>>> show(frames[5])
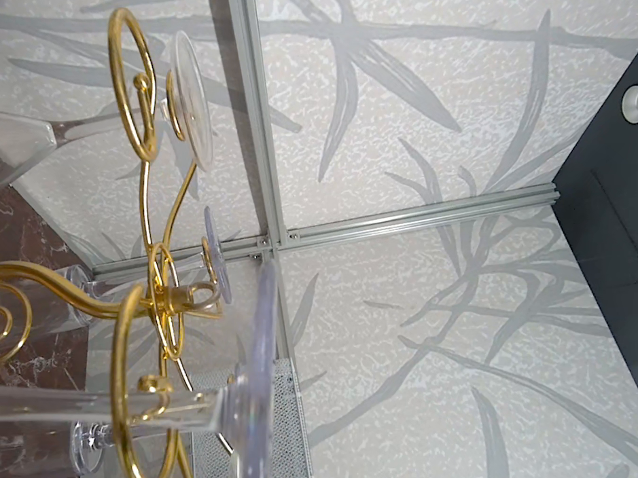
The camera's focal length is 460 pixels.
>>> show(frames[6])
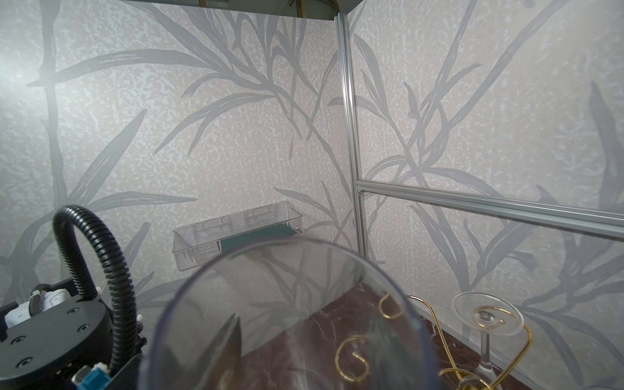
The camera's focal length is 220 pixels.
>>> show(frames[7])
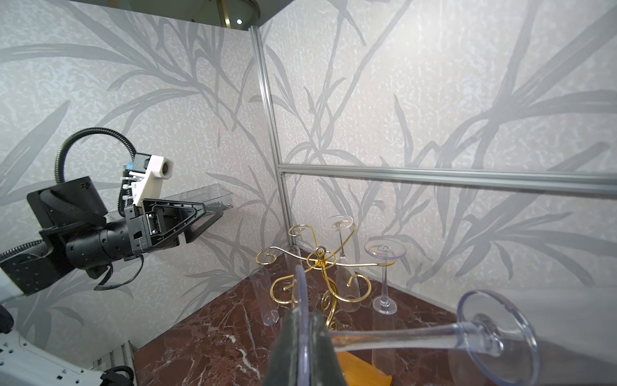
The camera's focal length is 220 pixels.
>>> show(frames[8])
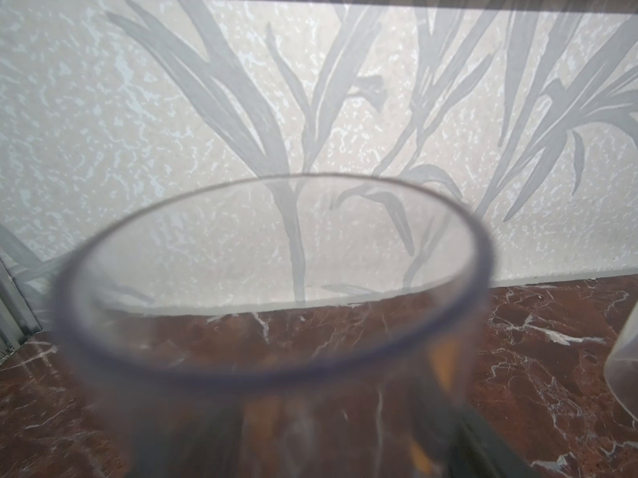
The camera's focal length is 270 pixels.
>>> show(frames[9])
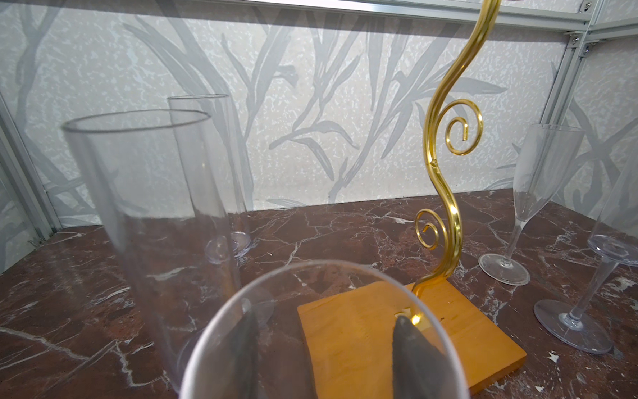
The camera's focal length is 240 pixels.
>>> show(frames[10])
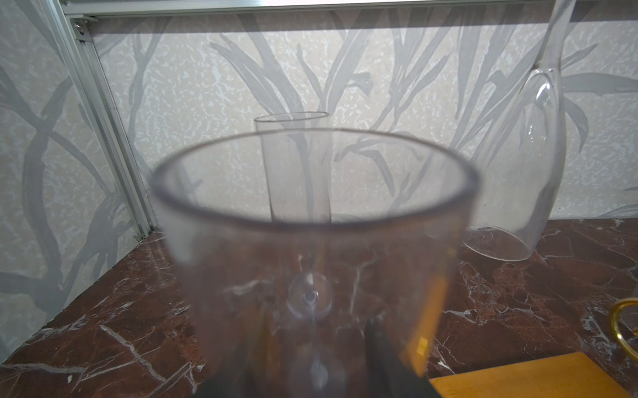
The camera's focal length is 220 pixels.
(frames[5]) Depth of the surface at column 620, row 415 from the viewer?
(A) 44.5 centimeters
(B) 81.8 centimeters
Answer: B
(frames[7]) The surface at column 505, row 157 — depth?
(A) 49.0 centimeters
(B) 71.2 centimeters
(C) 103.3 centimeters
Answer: A
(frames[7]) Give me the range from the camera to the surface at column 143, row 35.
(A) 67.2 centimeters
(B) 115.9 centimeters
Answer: A
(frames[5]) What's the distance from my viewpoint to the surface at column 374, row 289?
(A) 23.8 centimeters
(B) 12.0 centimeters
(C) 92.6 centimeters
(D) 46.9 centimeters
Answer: C
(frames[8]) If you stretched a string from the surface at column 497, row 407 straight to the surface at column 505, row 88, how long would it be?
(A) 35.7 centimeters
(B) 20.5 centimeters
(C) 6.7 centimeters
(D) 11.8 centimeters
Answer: A
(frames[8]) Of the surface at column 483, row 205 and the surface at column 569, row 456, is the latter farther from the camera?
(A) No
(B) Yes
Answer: A
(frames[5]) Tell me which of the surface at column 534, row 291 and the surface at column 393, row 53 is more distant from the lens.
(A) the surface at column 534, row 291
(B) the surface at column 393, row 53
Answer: A
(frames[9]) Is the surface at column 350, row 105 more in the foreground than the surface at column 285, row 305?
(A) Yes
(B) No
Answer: B
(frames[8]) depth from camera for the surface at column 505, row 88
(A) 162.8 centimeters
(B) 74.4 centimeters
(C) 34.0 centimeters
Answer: C
